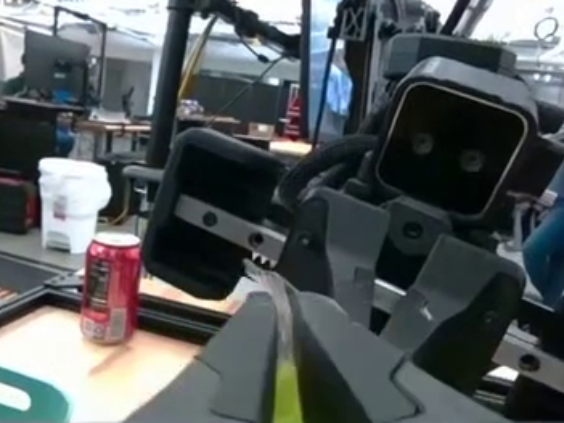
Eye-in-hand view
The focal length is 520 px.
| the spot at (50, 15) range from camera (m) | 5.2 |
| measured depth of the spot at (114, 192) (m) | 4.1 |
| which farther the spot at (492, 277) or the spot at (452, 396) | spot at (492, 277) |
